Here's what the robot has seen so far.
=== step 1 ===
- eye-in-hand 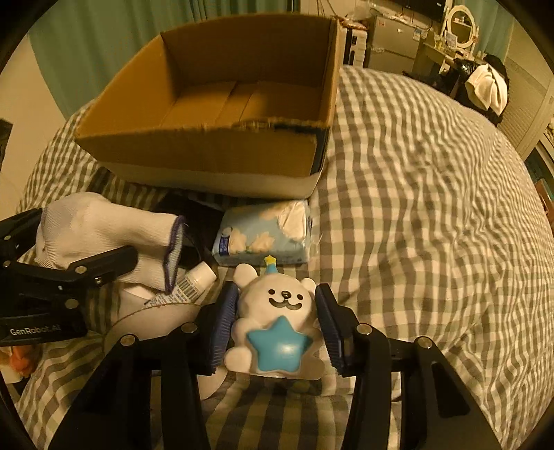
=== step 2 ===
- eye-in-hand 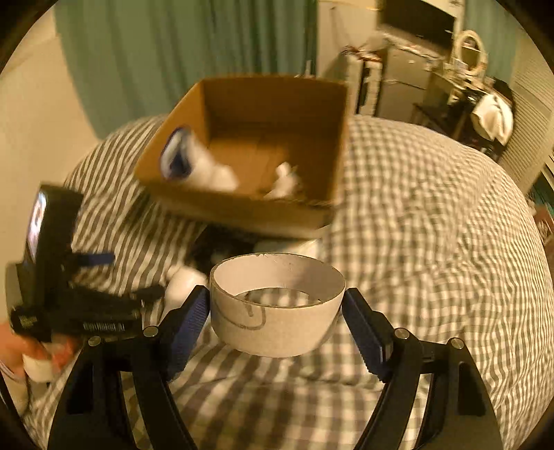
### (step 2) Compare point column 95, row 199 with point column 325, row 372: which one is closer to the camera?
point column 325, row 372

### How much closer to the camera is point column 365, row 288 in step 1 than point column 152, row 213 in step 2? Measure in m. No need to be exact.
0.15 m

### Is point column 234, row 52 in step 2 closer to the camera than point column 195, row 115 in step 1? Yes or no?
no

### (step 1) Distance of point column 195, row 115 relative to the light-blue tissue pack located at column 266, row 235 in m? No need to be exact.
0.20 m

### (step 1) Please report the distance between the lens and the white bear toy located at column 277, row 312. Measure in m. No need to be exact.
0.10 m

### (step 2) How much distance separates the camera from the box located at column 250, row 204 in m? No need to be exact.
0.18 m

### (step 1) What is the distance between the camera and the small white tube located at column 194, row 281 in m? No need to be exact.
0.16 m

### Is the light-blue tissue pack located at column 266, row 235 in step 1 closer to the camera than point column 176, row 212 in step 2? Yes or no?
yes

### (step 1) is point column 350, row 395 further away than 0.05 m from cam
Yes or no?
yes

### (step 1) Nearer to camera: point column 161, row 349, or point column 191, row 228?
point column 161, row 349

